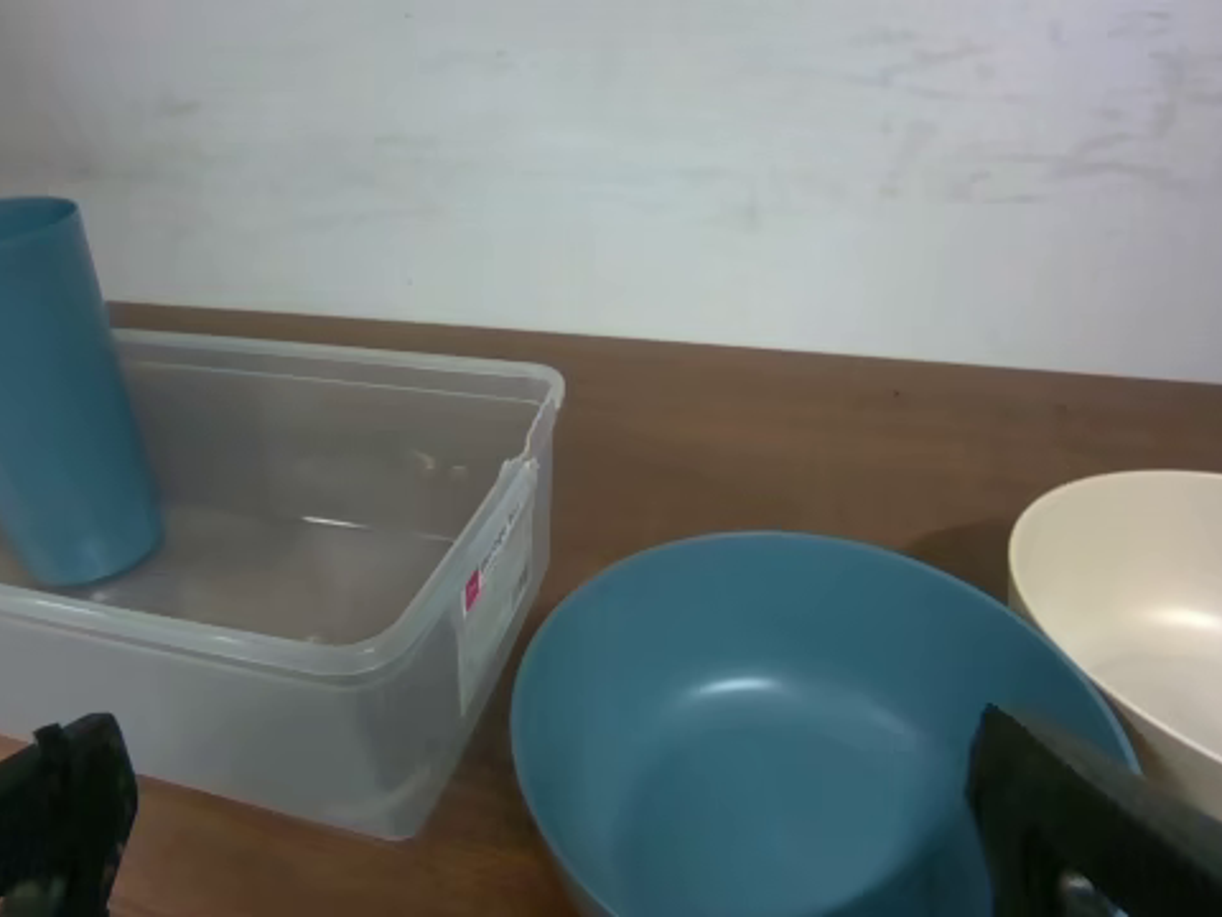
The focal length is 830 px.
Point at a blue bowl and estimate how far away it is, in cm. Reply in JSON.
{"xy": [759, 678], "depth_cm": 31.2}
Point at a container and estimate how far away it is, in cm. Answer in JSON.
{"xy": [291, 653], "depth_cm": 22.5}
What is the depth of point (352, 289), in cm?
69.3
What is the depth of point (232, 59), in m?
0.622
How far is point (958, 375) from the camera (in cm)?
56.1
